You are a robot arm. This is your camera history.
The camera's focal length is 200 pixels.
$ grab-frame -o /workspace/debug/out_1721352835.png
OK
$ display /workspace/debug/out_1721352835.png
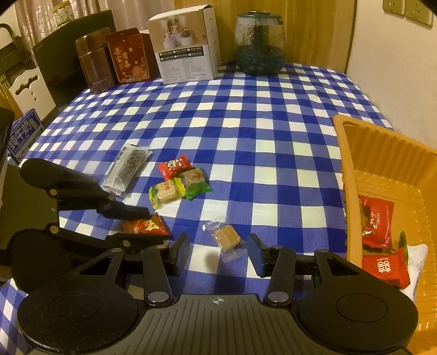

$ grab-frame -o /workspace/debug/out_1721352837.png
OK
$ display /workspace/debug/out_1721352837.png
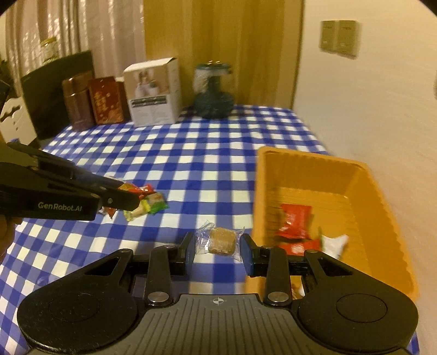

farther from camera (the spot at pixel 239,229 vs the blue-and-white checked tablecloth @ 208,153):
the blue-and-white checked tablecloth @ 208,153
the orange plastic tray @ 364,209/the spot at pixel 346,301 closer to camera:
the spot at pixel 346,301
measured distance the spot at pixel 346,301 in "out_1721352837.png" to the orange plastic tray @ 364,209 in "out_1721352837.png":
12.1 inches
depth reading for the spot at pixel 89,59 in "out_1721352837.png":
29.4 inches
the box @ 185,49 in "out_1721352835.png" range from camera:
15.0 inches
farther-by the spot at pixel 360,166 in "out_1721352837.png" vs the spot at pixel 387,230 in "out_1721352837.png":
3.7 inches
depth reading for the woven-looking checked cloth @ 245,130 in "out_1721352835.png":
12.0 inches
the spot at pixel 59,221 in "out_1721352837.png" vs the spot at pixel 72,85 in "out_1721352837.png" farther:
the spot at pixel 72,85 in "out_1721352837.png"
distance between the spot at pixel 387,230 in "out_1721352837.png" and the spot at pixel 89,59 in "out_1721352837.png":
50.5 inches
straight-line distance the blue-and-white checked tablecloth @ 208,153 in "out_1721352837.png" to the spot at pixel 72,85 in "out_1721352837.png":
20.3 inches
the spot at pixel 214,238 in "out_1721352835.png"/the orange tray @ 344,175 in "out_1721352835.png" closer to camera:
the orange tray @ 344,175 in "out_1721352835.png"
